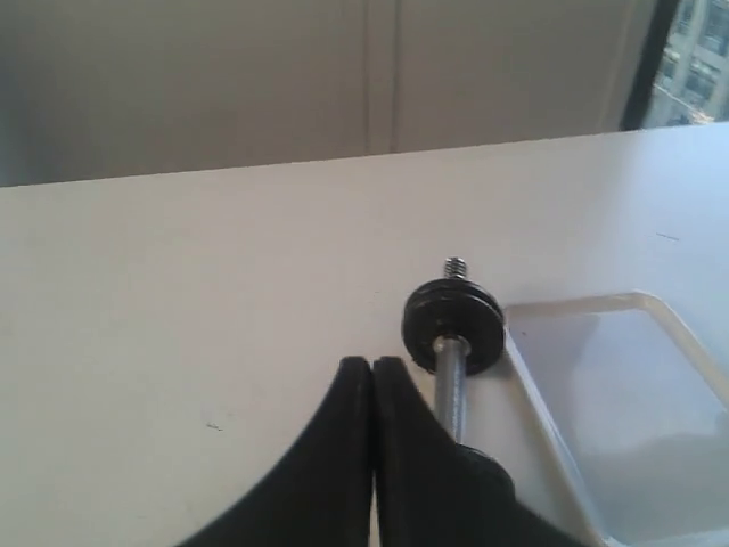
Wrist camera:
A string stretched from the point at (402, 497) to the bar at (452, 393) would measure 39 cm.
Along the camera's viewing axis, the bar at (452, 393) is 44 cm out.
In the real scene, the point at (627, 442) and the point at (120, 339) are separated by 47 cm, point to point.
The 3D distance between the point at (453, 293) and the point at (573, 82) comes to 87 cm.
From the lens, the point at (120, 339) is about 56 cm away.
Between the point at (573, 82) and the point at (453, 293), the object deeper in the scene is the point at (573, 82).
The point at (665, 22) sits 114 cm from the camera.
In the comparison between the point at (402, 497) and the point at (627, 442), the closer to the camera is the point at (402, 497).
